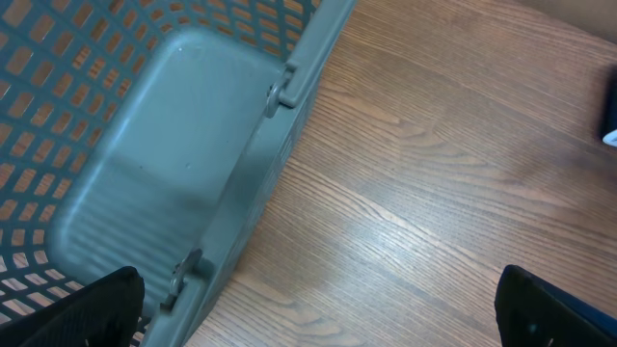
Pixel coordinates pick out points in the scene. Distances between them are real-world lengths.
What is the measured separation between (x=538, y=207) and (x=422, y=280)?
18.4 cm

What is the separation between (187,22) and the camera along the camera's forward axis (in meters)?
0.44

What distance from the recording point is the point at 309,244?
1.349 ft

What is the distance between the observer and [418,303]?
39.5 cm

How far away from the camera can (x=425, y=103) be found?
44.2 cm

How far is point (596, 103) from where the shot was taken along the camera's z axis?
43.7 centimetres

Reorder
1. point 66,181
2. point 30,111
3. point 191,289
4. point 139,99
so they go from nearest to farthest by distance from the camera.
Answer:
point 191,289 → point 30,111 → point 66,181 → point 139,99

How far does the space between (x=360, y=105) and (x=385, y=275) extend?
9.15 inches

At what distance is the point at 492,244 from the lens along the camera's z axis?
406mm

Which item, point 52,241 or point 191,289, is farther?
point 52,241

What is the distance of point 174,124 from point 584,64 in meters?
0.59

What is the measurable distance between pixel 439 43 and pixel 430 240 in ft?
0.94

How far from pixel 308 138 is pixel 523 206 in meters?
0.30

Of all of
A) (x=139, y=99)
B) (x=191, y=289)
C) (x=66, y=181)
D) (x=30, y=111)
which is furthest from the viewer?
(x=139, y=99)

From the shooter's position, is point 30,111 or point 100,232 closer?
point 30,111

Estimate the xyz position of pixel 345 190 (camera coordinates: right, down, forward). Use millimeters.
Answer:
(48, 21, 422)

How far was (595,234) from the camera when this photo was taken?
0.41 m

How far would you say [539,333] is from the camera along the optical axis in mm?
76

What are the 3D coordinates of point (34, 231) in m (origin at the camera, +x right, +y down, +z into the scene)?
(-0.327, 0.068, 0.369)

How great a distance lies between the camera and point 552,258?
15.78 inches

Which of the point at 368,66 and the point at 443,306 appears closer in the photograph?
the point at 443,306

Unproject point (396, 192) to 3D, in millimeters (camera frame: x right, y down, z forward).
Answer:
(117, 24, 421)
